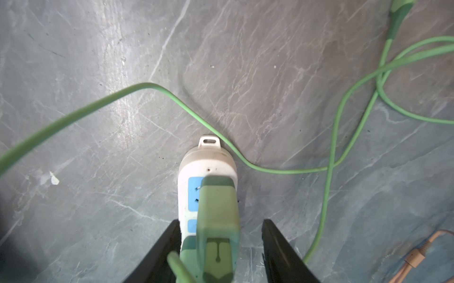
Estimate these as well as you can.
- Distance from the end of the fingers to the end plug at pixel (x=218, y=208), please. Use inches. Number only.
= 0.5
